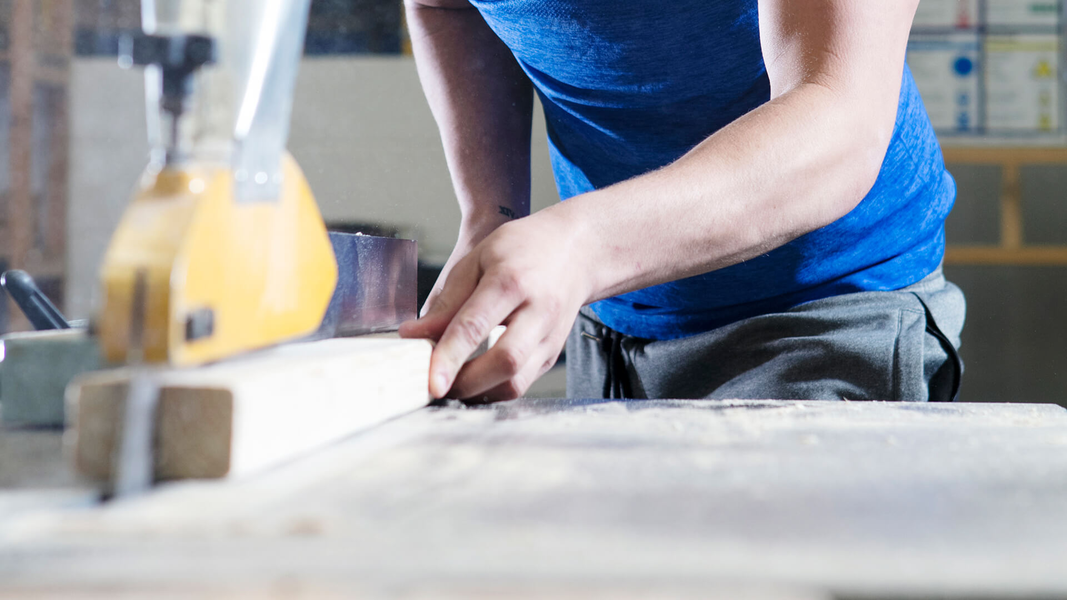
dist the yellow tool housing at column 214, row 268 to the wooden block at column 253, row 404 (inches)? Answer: around 3.1 inches
